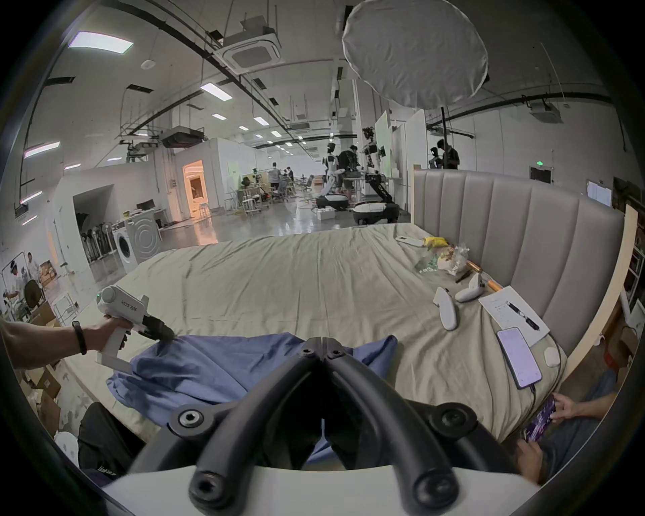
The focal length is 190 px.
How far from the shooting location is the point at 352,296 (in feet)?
1.74

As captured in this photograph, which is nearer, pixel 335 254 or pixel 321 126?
pixel 335 254

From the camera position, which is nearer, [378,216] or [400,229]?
[400,229]

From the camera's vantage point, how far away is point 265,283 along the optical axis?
0.64m

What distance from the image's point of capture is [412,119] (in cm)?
227.7

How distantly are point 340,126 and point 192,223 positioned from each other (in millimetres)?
6369

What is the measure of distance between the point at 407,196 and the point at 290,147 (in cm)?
531.3

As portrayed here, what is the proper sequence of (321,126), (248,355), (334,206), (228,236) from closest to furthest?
(248,355), (228,236), (334,206), (321,126)

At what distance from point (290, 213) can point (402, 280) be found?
432.9 cm

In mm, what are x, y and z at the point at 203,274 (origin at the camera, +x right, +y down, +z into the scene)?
(-526, 71, 737)

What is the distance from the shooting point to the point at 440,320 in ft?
1.30

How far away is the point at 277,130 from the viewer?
6330mm

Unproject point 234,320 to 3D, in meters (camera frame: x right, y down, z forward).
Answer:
(-0.238, 0.169, 0.465)

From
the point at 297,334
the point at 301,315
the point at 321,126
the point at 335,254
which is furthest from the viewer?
the point at 321,126

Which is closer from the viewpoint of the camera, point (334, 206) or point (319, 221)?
point (319, 221)

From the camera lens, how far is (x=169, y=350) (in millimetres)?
338

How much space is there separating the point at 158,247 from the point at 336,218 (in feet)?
10.43

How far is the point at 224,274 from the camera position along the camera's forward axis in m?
0.72

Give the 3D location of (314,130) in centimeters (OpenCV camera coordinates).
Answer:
(-31.3, -509.3, 654.1)

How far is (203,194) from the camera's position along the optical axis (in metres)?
6.24

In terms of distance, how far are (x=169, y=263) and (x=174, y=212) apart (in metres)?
7.12

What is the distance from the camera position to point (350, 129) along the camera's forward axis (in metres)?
6.20

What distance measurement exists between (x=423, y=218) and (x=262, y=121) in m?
7.69
